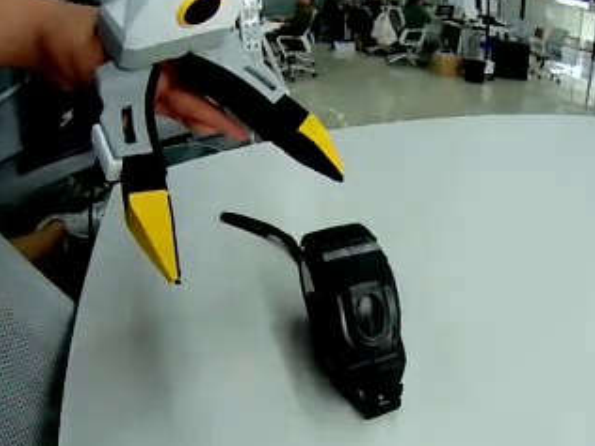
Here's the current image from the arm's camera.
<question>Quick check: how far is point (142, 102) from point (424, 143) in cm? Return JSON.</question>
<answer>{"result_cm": 44.1}</answer>
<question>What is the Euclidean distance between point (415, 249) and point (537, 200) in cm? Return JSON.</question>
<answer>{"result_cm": 19.3}</answer>
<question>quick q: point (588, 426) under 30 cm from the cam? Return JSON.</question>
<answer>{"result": true}</answer>
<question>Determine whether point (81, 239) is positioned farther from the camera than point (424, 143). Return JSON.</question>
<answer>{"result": true}</answer>
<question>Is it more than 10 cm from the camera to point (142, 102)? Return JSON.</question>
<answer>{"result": true}</answer>
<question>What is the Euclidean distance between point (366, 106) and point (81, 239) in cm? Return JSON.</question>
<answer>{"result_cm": 298.1}</answer>
